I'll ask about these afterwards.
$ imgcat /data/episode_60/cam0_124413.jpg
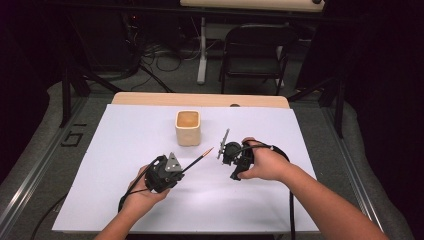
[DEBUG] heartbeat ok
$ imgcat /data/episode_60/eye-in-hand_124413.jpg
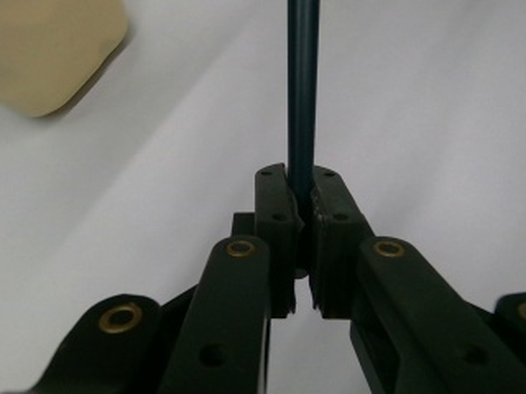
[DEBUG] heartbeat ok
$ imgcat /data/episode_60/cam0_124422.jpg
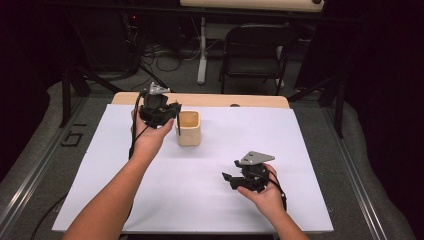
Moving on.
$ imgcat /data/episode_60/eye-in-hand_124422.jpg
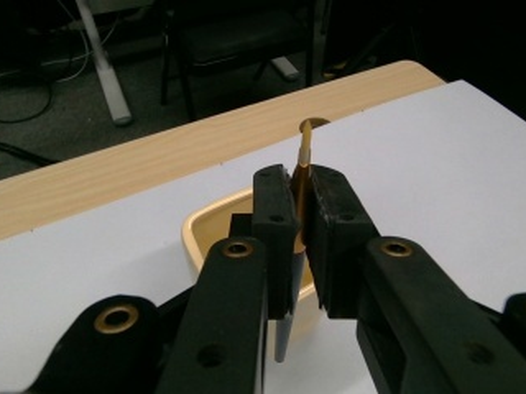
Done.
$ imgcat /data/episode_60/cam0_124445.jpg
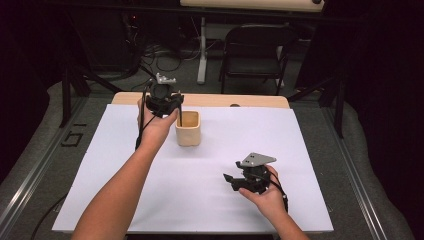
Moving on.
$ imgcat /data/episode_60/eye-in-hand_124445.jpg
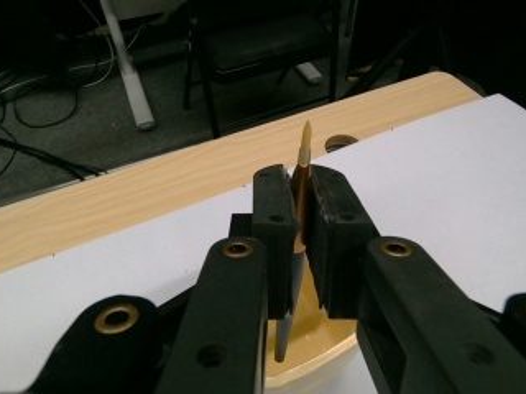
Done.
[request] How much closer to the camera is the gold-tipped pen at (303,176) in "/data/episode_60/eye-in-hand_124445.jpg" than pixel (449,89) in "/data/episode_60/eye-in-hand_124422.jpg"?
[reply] 0.401 m
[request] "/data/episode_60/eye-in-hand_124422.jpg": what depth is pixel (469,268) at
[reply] About 0.335 m
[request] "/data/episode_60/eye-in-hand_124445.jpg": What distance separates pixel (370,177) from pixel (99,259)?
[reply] About 0.295 m
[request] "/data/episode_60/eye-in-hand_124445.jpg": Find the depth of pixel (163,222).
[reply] About 0.367 m
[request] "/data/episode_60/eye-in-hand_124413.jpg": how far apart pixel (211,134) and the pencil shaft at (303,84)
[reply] About 0.093 m
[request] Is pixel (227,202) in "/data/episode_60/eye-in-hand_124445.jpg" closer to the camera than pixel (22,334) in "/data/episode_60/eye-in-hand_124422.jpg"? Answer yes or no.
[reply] No
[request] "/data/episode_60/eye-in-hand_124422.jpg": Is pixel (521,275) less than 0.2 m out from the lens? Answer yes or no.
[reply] No
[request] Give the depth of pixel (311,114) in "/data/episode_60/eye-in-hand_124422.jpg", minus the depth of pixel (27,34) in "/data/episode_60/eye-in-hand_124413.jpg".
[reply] 0.351 m
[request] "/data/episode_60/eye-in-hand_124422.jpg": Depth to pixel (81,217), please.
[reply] About 0.358 m
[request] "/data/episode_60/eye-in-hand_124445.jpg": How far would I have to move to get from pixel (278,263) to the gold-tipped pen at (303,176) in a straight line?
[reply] About 0.036 m
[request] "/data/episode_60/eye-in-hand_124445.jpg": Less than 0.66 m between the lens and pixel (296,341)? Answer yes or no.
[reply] Yes
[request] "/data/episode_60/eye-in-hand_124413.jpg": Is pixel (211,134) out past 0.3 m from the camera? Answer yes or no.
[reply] No
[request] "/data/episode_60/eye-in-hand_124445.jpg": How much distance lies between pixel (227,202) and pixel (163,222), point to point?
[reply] About 0.069 m
